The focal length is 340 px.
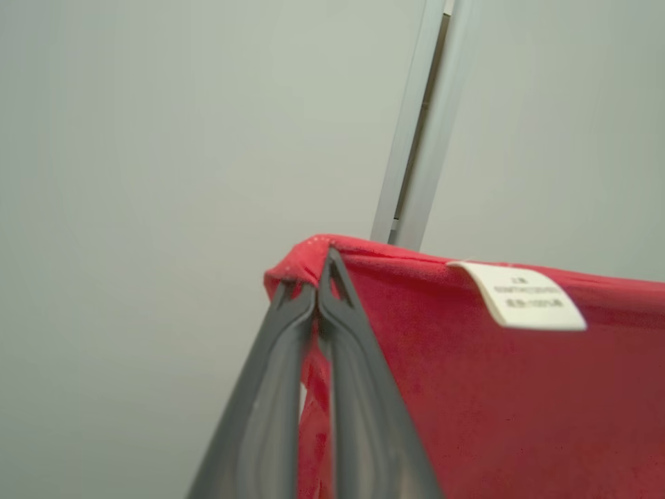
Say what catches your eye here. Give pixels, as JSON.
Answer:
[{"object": "red garment", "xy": [519, 394]}]

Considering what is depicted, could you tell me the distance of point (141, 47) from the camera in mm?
338

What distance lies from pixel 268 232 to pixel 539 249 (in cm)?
44.4

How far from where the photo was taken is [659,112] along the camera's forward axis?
1.803 ft

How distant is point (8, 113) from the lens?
0.31 metres

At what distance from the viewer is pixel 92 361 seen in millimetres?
396

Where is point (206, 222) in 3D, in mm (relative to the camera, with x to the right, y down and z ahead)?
(-156, -34, 404)

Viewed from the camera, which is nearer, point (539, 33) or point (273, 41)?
point (273, 41)

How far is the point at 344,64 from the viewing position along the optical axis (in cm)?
41.2

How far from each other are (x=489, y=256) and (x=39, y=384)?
0.65 meters

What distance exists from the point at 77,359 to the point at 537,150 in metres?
0.70

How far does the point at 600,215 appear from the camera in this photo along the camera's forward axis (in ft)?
1.96

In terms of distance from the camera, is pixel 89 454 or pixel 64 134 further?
pixel 89 454

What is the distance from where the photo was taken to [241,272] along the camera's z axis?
0.43 metres

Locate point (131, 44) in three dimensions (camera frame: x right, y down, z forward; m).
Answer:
(-0.217, -0.224, 0.334)

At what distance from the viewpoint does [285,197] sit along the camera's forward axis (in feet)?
1.40

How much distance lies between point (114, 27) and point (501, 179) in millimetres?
539

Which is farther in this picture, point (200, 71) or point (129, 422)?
point (129, 422)
